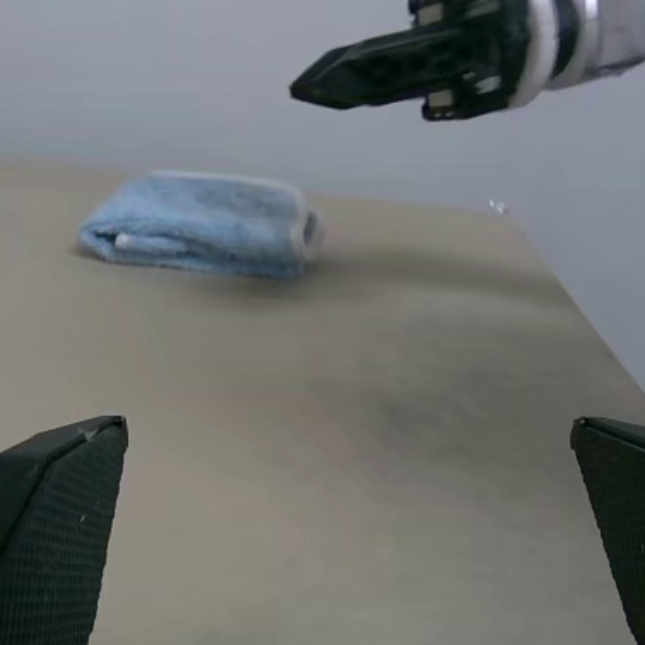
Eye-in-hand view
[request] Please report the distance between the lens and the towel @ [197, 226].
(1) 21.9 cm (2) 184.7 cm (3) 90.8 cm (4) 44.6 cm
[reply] (4)
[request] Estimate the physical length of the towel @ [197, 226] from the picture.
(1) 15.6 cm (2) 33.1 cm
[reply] (1)
